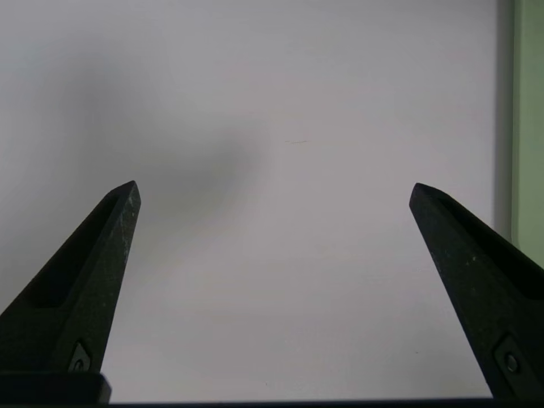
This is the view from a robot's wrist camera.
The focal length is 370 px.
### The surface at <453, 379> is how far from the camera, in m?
Approximately 0.264 m

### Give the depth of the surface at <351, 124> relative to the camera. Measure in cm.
Approximately 27.7 cm

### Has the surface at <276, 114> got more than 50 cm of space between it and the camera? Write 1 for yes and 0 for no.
0

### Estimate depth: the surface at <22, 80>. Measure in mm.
Approximately 287 mm

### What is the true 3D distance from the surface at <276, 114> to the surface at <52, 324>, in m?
Approximately 0.236 m

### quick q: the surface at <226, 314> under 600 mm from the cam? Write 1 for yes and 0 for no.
1

